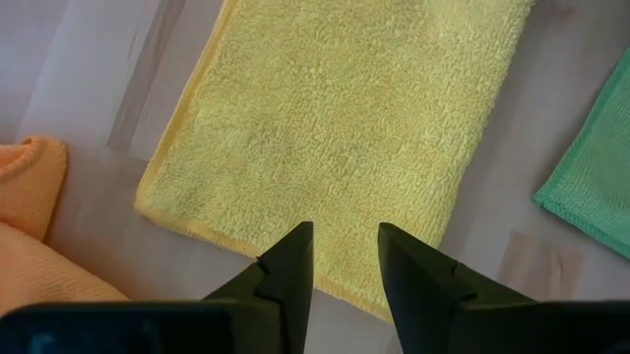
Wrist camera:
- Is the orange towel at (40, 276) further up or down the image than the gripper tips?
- Down.
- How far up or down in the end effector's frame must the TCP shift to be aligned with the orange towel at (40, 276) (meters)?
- Down 0.035 m.
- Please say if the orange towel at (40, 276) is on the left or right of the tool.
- Left.
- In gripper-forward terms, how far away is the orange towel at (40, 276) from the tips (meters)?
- 0.023 m.
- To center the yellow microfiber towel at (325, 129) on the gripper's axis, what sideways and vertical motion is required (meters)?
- Left 0.006 m / up 0.023 m.
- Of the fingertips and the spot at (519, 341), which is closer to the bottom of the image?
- The spot at (519, 341).
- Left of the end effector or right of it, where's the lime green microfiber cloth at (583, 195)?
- Right.
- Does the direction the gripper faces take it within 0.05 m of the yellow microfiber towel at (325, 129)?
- Yes.
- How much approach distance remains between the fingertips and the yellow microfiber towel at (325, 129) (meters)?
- 0.071 m.
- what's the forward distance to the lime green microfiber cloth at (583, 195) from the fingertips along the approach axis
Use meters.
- 0.061 m.
